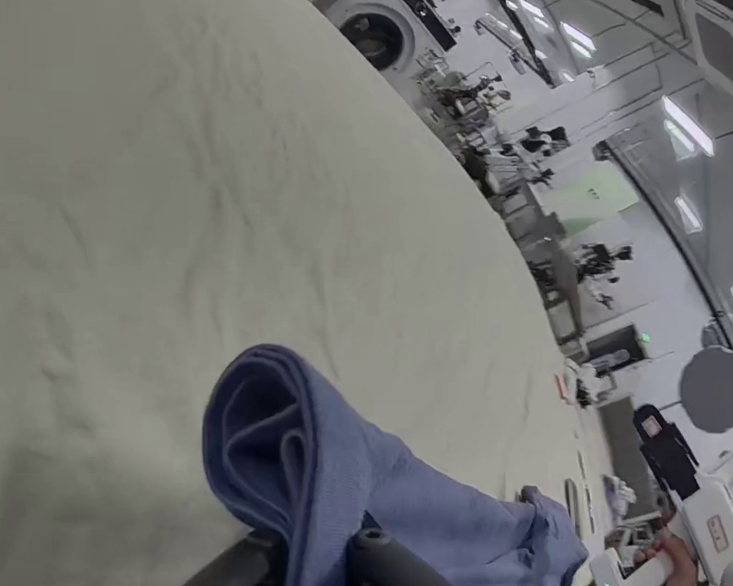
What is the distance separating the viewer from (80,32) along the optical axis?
0.200 m

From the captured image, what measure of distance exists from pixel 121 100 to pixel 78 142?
0.192ft

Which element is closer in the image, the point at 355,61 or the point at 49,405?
the point at 49,405

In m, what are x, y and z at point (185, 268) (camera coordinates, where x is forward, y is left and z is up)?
(0.204, 0.099, 0.015)

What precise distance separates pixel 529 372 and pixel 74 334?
814 mm

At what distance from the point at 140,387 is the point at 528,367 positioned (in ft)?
2.584

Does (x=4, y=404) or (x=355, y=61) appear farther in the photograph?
(x=355, y=61)

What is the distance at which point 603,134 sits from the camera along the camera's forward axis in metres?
6.693

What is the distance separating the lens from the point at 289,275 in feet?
0.911

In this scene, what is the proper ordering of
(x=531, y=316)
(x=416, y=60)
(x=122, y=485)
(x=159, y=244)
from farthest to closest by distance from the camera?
(x=416, y=60)
(x=531, y=316)
(x=159, y=244)
(x=122, y=485)

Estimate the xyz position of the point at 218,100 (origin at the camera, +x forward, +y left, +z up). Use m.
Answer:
(0.302, 0.121, 0.168)

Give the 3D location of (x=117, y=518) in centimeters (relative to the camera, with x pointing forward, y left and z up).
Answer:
(11.9, 9.8, -8.8)

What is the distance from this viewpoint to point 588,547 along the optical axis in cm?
72.8

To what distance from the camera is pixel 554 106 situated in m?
6.558

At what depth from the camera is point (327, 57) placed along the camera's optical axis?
637mm

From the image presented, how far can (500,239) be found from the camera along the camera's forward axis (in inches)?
48.10

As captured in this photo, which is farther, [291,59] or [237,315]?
[291,59]

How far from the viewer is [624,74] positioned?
18.928 feet

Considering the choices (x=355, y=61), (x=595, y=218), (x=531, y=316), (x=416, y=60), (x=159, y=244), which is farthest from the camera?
(x=595, y=218)

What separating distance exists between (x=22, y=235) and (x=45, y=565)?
13.9 cm

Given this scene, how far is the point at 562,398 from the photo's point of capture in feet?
3.428

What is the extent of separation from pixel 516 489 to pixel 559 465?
1.153 ft

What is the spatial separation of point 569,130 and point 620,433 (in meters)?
5.806
